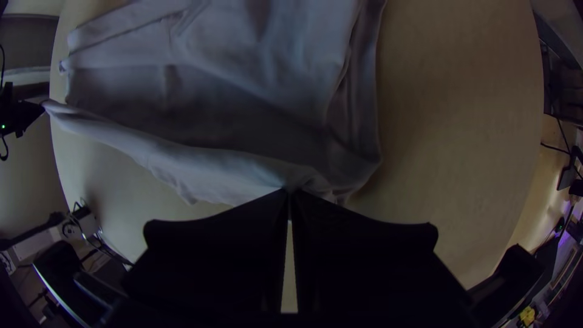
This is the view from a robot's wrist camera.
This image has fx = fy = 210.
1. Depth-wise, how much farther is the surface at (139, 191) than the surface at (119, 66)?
1.8 in
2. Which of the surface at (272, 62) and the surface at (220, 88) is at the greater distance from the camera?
the surface at (220, 88)
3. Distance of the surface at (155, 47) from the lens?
7.7 in
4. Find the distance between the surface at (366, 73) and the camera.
7.0 in
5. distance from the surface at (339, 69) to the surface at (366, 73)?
1.2 in
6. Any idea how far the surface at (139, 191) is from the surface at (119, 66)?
7.6 in
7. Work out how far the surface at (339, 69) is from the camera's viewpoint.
6.6 in
